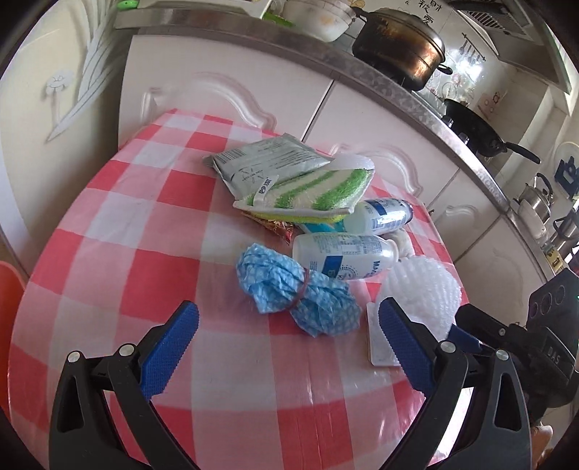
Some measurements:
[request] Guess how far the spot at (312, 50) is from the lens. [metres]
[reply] Its depth is about 0.260 metres.
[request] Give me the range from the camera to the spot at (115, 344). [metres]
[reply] That's 0.098 metres.
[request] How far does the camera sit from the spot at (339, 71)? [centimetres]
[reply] It's roughly 28.7 centimetres from the lens.
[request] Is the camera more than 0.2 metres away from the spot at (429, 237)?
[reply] Yes.
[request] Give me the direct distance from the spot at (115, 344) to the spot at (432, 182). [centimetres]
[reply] The distance is about 66.0 centimetres.
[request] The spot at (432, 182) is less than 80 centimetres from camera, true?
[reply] Yes.
